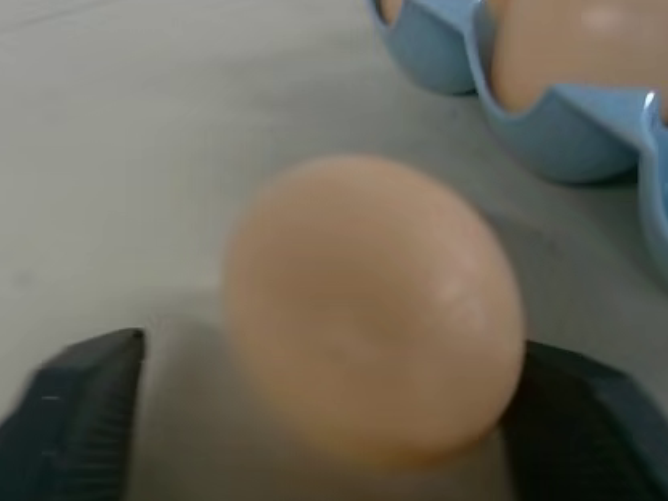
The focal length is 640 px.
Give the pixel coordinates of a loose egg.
(378, 304)
